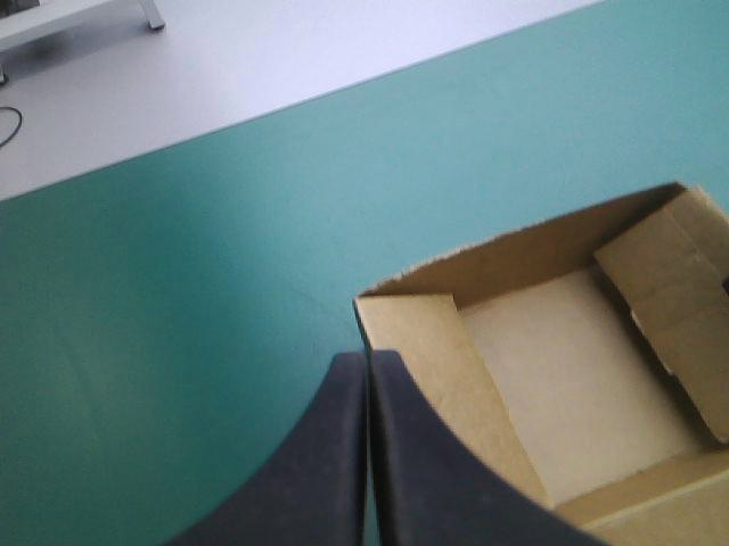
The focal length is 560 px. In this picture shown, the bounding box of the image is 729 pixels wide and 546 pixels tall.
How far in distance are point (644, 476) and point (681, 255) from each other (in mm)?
167

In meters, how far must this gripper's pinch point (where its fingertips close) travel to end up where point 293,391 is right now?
0.39

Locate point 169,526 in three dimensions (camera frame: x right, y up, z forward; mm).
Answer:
(-151, -223, 450)

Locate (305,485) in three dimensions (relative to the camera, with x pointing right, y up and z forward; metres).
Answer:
(-0.007, -0.030, 0.071)

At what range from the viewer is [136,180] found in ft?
2.06

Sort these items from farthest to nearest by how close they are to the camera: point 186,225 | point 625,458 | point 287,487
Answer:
point 186,225
point 625,458
point 287,487

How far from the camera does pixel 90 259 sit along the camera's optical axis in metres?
0.58

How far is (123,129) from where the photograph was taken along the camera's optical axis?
128.8 centimetres

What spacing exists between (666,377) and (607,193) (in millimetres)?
187

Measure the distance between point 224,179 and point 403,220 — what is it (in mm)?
204

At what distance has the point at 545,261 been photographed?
0.48 meters

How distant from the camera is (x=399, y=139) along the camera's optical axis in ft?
2.05

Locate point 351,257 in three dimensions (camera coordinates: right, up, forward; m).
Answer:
(-0.009, -0.013, 0.555)

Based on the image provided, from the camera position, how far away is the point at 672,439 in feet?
1.47

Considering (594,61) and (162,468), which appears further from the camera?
(594,61)

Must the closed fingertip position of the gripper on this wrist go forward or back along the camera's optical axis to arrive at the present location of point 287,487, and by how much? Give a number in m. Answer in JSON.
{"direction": "back", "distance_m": 0.050}

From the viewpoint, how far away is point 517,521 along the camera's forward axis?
0.06 metres

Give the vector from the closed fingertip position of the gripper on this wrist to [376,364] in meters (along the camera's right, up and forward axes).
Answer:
(0.002, 0.009, -0.012)

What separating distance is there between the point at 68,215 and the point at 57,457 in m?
0.26

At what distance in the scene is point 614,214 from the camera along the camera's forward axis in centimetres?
44.3

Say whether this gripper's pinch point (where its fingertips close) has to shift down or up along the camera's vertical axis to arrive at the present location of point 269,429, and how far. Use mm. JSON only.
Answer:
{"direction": "down", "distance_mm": 125}

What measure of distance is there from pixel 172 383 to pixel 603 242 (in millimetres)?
399

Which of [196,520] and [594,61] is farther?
[594,61]

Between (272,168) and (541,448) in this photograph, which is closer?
(541,448)

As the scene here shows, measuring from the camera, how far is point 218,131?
25.79 inches

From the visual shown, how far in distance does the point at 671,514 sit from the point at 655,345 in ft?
0.53

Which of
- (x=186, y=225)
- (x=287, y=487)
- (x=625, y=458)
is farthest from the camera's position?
(x=186, y=225)
